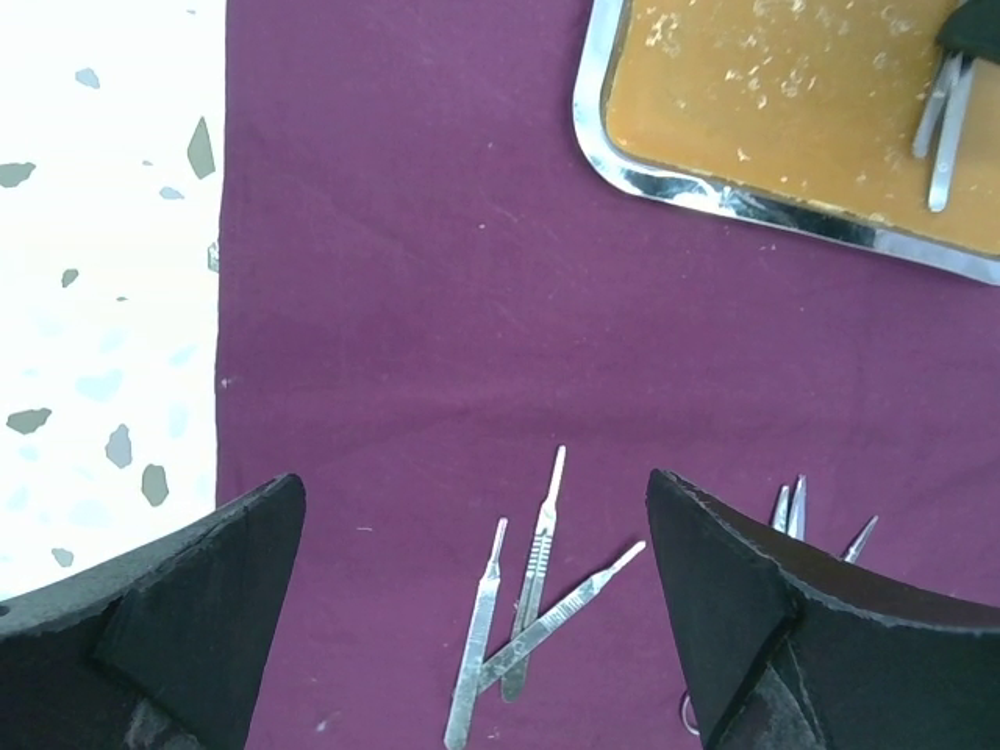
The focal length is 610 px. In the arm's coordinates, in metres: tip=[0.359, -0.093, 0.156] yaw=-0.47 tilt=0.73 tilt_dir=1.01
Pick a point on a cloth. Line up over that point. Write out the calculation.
Cloth: at (449, 305)
Spot straight below the gripper: (462, 398)
Offset right in the picture ≈ -0.007 m
Offset up in the picture ≈ 0.044 m
Picture right, in the arm's axes = (cos(yaw), sin(yaw)) = (cos(-0.47), sin(-0.47)) = (0.892, -0.453)
Picture up, in the arm's axes = (-sin(yaw), cos(yaw)) = (0.453, 0.892)
Move = offset right · picture right + offset up · picture up = -0.007 · (0.892, -0.453) + 0.044 · (0.453, 0.892) = (0.014, 0.042) m
Target = tip + move = (0.359, -0.093) + (0.014, 0.042) = (0.373, -0.051) m
Distance to move = √(0.014² + 0.042²) = 0.044 m
Lined up before the move (within 0.02 m)? 0.044 ≥ 0.02, so no
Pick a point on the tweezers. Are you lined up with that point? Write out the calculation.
Tweezers: at (971, 32)
Spot straight below the gripper: (462, 398)
Offset right in the picture ≈ 0.227 m
Offset up in the picture ≈ 0.167 m
Picture right, in the arm's axes = (cos(yaw), sin(yaw)) = (cos(-0.47), sin(-0.47)) = (0.892, -0.453)
Picture up, in the arm's axes = (-sin(yaw), cos(yaw)) = (0.453, 0.892)
Move = offset right · picture right + offset up · picture up = 0.227 · (0.892, -0.453) + 0.167 · (0.453, 0.892) = (0.278, 0.046) m
Target = tip + move = (0.359, -0.093) + (0.278, 0.046) = (0.637, -0.047) m
Distance to move = √(0.278² + 0.046²) = 0.282 m
Lined up (within 0.02 m)? 0.282 ≥ 0.02, so no
